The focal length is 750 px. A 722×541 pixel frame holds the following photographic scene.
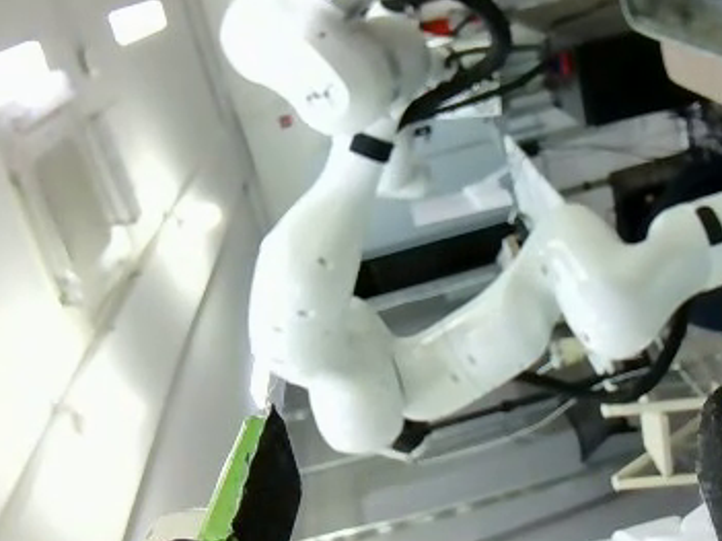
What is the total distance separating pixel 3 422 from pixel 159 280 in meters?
1.559

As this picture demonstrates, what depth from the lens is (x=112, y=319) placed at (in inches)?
122.48

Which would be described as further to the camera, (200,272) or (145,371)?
(200,272)

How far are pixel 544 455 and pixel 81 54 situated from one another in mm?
3192

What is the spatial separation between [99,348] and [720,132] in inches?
102.50

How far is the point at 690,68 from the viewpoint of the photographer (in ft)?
2.907

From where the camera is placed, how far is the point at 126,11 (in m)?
4.188

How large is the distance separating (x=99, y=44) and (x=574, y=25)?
8.807 ft

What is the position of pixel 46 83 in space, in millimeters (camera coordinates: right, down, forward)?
(-1402, -796, 3059)

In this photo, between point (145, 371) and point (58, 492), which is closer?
point (58, 492)

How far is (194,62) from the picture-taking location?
5216 millimetres

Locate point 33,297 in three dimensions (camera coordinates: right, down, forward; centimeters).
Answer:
(-119.4, 10.7, 257.5)

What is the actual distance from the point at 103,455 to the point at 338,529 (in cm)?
164.8

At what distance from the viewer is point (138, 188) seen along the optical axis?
3.745 meters

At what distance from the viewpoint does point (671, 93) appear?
6.311 ft

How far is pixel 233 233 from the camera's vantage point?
5.036 m

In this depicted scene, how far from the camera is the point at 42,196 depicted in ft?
9.265

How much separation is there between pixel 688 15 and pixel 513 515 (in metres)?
3.305

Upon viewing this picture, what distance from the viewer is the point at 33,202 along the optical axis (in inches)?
108.45

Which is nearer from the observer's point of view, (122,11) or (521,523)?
(521,523)

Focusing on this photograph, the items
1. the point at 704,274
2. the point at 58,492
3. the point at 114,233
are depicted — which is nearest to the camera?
the point at 704,274

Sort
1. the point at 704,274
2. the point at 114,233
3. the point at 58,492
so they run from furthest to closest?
the point at 114,233 > the point at 58,492 > the point at 704,274

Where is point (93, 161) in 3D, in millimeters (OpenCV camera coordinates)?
(-1253, -489, 3344)
